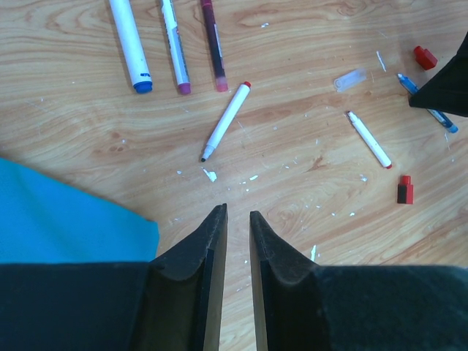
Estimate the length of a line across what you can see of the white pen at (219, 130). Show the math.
Actual span ≈ 8.5 cm
Edge pixels: (201, 161), (248, 83)
Apparent span = √((248 - 201)² + (161 - 83)²) = 91 px
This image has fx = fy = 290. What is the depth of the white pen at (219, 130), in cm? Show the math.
Depth = focal length · actual span / apparent span = 290 · 8.5 / 91 = 27.1 cm
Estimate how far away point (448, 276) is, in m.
0.03
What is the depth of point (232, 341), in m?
0.26
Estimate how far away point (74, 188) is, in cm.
20.3
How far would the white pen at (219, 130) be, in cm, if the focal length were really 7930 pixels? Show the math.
Depth = focal length · actual span / apparent span = 7930 · 8.5 / 91 = 740.7 cm
